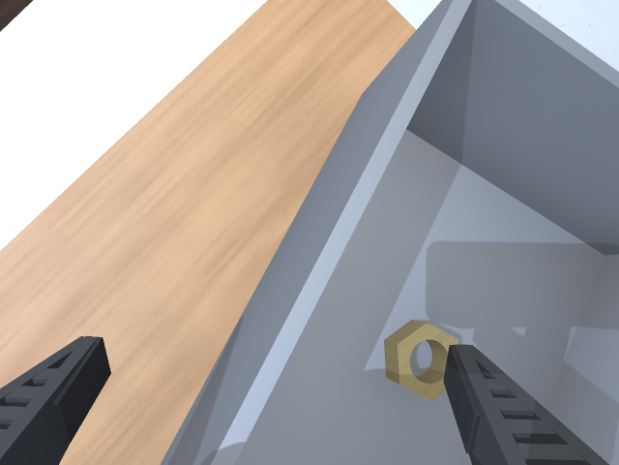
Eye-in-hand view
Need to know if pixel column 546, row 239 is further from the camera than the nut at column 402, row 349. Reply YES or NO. YES.
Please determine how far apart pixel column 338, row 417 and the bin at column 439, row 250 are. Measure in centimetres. 8.0
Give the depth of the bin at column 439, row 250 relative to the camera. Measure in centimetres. 19.8
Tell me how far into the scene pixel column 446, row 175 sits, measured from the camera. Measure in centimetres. 20.2
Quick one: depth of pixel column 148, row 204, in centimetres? 17.6
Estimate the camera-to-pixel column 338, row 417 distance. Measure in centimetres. 18.1
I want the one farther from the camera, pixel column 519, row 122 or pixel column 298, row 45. pixel column 298, row 45
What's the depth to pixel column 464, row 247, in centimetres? 20.1
